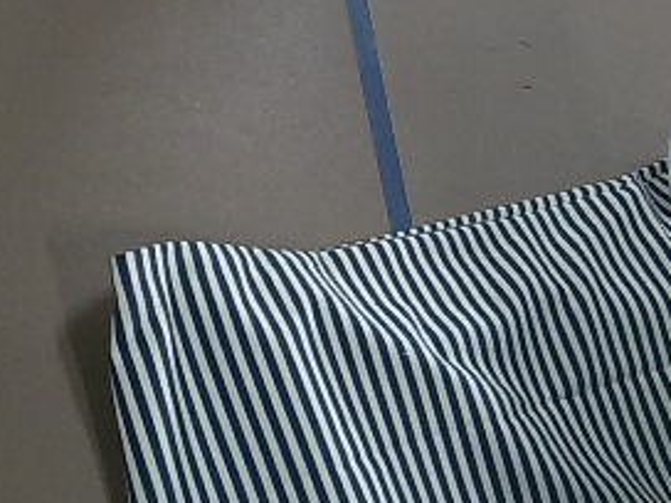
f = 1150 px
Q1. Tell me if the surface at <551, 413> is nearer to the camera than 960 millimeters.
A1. yes

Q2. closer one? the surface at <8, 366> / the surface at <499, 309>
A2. The surface at <8, 366> is closer to the camera.

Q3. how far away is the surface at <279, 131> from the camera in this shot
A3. 438 millimeters or so.

